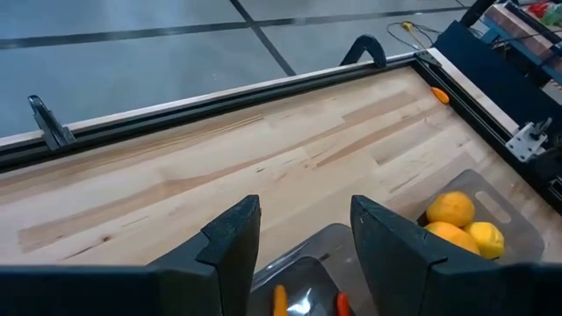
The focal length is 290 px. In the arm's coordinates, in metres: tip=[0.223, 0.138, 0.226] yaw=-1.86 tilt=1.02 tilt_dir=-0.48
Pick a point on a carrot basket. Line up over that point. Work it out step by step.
Carrot basket: at (306, 272)
Spot straight below the gripper: (222, 311)
Gap right in the picture ≈ 0.096 m
Gap up in the picture ≈ 0.047 m
Picture right, in the arm's axes = (cos(yaw), sin(yaw)) = (cos(-1.86), sin(-1.86)) = (-0.285, -0.958)
Picture up, in the arm's axes = (-sin(yaw), cos(yaw)) = (0.958, -0.285)
Move = gap right × picture right + gap up × picture up = 0.096 × (-0.285, -0.958) + 0.047 × (0.958, -0.285) = (0.018, -0.105) m
Goal = tip + move = (0.223, 0.138) + (0.018, -0.105) = (0.241, 0.033) m
Length of the move = √(0.018² + (-0.105)²) = 0.107 m
Lined up already (within 0.02 m)? 0.107 ≥ 0.02, so no
